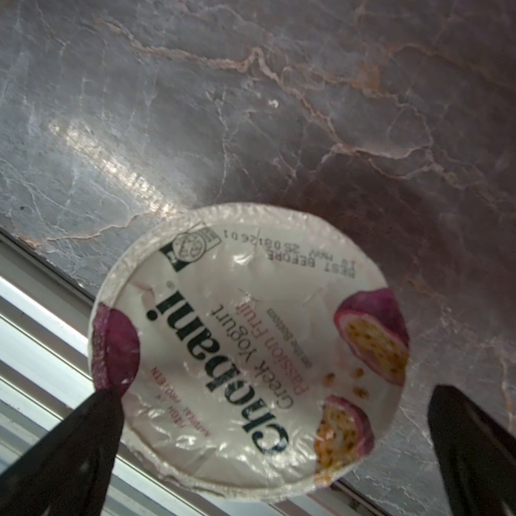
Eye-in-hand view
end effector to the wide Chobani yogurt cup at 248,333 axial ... 1.2 centimetres.
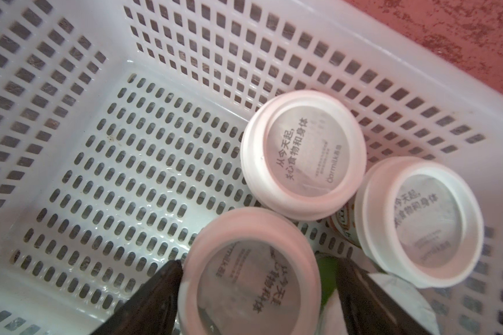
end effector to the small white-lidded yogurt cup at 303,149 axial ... 4.6 centimetres.
